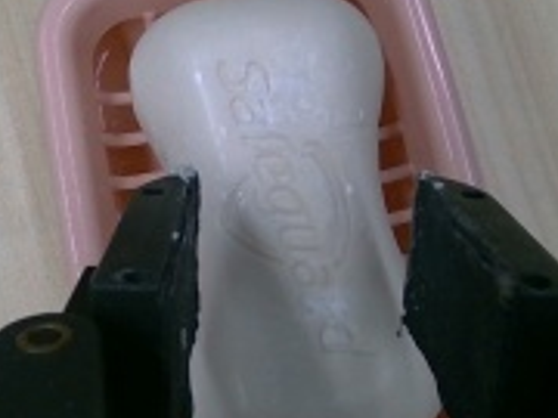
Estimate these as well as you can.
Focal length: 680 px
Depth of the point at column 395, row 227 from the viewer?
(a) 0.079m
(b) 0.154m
(b) 0.154m
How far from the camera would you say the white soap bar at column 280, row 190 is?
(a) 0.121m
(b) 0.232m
(a) 0.121m
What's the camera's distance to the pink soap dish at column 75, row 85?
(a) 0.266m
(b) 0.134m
(b) 0.134m
